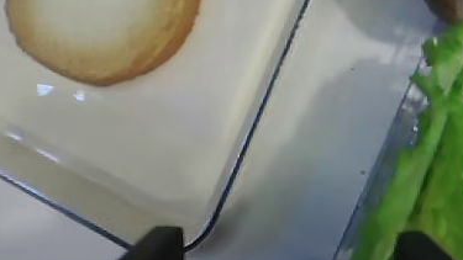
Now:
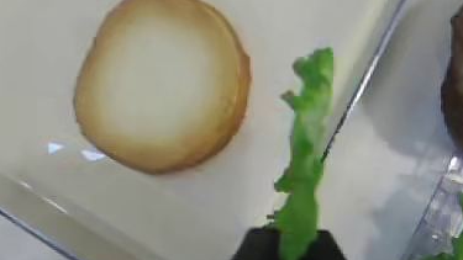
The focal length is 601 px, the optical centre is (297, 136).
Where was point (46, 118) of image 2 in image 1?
out of view
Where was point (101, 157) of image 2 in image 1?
[45, 70]
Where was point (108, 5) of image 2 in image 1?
out of view
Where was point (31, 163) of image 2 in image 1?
out of view
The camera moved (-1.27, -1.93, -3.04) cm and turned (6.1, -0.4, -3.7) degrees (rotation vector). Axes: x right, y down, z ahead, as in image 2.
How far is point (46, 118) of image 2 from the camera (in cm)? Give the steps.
Match in image 1: out of view, so can't triangulate
Depth by eye ≈ 34.5 cm
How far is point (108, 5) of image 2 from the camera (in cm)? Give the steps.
Match in image 1: out of view, so can't triangulate
Depth by eye ≈ 34.4 cm
